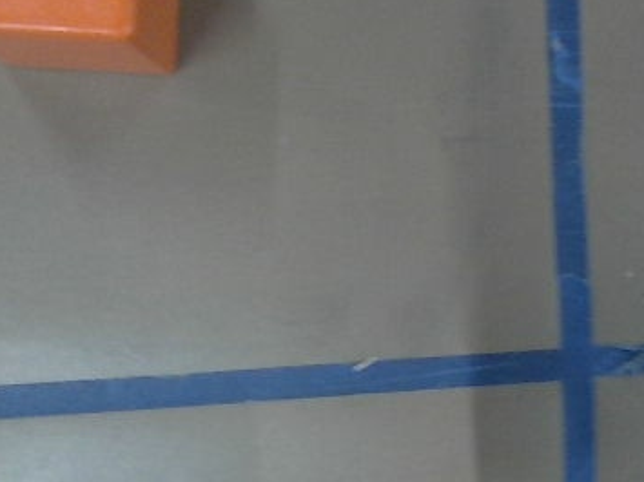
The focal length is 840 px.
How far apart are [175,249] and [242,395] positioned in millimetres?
47

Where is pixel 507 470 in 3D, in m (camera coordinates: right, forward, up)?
(0.056, 0.249, -0.070)

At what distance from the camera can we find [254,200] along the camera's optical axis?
0.25 meters

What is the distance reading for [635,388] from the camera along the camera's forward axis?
9.71 inches

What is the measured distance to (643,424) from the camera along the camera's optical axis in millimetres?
247

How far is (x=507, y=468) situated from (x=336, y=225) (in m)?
0.09

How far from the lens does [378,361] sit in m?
0.25

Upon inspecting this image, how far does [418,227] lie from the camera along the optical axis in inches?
9.77

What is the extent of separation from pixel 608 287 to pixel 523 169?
0.144 feet

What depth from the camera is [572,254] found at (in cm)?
24.6

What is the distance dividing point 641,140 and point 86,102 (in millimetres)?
162

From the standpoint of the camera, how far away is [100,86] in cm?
25.1

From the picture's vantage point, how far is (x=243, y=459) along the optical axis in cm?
25.1

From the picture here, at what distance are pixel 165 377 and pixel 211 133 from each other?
7.3 cm

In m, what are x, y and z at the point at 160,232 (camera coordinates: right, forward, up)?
(-0.047, 0.251, 0.002)

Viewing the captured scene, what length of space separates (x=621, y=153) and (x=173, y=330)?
142 millimetres

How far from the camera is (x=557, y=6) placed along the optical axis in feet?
0.81

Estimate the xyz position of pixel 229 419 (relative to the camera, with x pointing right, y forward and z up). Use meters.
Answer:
(-0.027, 0.251, -0.053)
